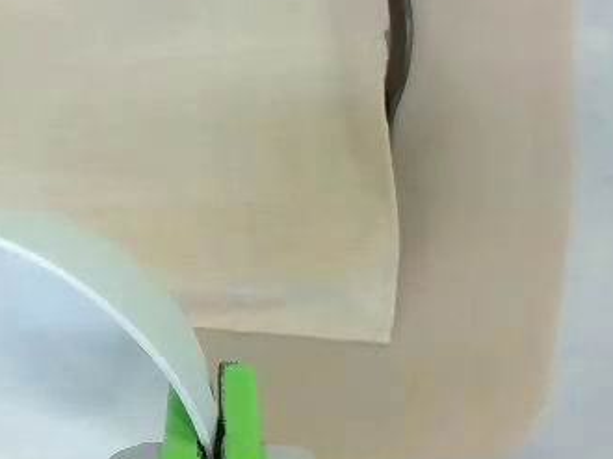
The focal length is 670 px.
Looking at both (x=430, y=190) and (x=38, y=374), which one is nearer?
(x=38, y=374)

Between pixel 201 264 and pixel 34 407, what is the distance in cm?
24.4

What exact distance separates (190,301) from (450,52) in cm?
22.5

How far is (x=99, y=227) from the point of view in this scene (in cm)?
40.7

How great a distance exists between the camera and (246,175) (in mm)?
403

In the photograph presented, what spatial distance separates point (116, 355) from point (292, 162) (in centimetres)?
25.7

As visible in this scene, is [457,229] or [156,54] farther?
[457,229]

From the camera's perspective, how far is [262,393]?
0.457 m

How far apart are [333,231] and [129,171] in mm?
129

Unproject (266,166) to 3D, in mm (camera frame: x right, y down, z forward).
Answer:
(-23, -38, 402)

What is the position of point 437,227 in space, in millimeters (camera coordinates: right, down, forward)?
(84, -1, 428)

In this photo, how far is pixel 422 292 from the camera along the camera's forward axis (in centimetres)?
44.1

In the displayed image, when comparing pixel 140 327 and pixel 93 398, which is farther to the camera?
pixel 93 398

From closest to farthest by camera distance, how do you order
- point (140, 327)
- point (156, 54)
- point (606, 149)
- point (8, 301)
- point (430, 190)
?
point (140, 327), point (8, 301), point (156, 54), point (430, 190), point (606, 149)

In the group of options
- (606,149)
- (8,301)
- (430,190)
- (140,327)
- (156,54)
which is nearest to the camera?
(140,327)

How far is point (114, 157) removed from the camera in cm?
40.1

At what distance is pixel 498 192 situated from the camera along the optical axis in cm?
42.3

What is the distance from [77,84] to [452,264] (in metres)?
0.263

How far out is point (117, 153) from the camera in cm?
40.0

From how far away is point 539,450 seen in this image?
5.113 ft

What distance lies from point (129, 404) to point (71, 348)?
20 millimetres

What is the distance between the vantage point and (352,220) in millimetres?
403

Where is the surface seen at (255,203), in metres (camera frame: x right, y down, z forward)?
(-0.030, -0.016, 0.405)
